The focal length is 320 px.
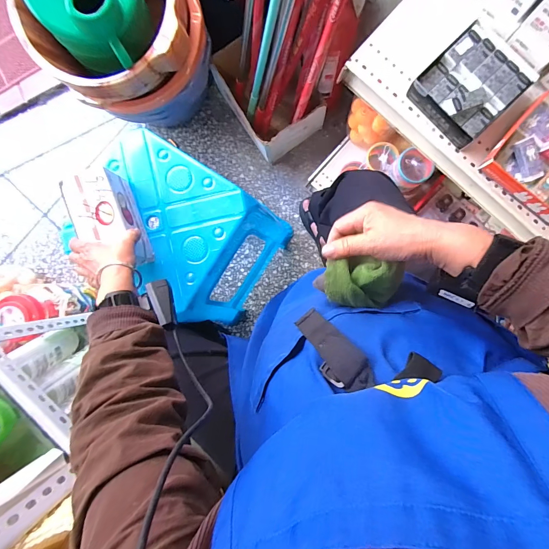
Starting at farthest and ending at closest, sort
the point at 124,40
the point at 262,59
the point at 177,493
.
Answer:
the point at 262,59
the point at 124,40
the point at 177,493

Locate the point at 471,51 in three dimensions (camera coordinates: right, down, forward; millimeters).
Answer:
(261, -294, 411)

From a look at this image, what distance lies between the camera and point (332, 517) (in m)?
0.151

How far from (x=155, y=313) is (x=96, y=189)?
0.242m

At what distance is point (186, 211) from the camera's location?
0.596m

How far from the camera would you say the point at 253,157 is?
1.076 m

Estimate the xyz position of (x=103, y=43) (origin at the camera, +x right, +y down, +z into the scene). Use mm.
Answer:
(-362, -492, 693)

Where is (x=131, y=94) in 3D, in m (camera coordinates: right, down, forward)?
(-0.339, -0.431, 0.772)

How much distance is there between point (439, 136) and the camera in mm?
449

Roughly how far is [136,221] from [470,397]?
1.823ft

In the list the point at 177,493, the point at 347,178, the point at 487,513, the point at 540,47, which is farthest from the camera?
the point at 347,178

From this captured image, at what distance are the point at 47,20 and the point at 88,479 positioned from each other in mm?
856

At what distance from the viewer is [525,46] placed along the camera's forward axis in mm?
411

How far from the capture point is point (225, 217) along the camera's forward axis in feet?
1.941

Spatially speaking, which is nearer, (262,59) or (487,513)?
(487,513)

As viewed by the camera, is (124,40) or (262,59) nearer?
(124,40)

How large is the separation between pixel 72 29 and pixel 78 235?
18.40 inches

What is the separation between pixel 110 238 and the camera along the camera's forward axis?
1.687 ft

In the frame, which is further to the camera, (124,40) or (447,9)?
(124,40)

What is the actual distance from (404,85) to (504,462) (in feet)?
1.579

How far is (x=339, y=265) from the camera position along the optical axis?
35.1 centimetres

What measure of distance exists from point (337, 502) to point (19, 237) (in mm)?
1347

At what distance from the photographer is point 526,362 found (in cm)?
31.5
